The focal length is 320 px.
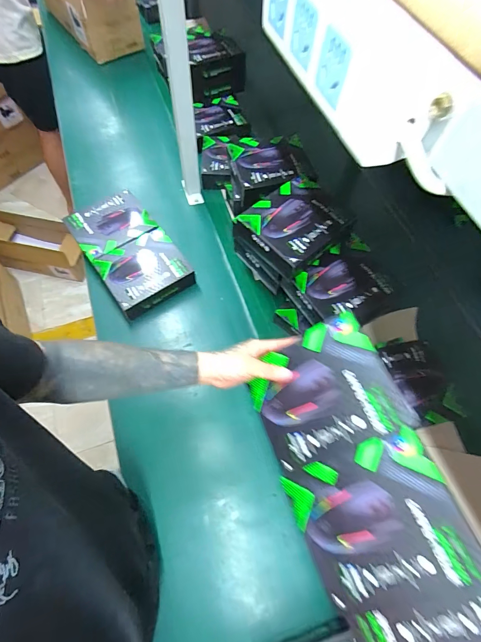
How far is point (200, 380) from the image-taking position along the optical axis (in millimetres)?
471

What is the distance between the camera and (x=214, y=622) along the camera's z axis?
51.0 centimetres

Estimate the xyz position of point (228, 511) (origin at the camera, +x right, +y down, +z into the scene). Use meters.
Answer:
(-0.022, 0.351, 0.584)

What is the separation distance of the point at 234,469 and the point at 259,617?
22.2 cm

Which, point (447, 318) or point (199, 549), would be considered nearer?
point (199, 549)

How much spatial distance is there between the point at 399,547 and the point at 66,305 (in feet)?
5.208

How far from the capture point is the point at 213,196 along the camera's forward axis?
92.6 centimetres

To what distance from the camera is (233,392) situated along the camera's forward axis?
678 millimetres

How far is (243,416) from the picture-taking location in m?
0.666

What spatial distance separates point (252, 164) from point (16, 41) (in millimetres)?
872

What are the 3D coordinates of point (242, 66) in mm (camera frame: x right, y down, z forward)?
(6, -757, 944)

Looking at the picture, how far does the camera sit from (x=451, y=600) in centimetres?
32.8

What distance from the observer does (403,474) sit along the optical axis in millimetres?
365

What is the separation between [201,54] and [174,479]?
3.727 ft

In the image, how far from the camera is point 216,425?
668 millimetres

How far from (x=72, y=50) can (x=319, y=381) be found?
140.3 centimetres

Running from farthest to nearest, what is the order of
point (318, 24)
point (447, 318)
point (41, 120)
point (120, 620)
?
point (41, 120) → point (447, 318) → point (120, 620) → point (318, 24)

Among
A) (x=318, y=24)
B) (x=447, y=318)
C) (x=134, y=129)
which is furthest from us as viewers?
(x=134, y=129)

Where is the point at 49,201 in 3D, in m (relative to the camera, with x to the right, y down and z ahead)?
(-1.038, -0.646, 1.722)

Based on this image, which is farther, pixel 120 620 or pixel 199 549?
pixel 199 549

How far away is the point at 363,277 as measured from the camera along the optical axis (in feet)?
2.026

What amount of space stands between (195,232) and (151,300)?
0.777 ft
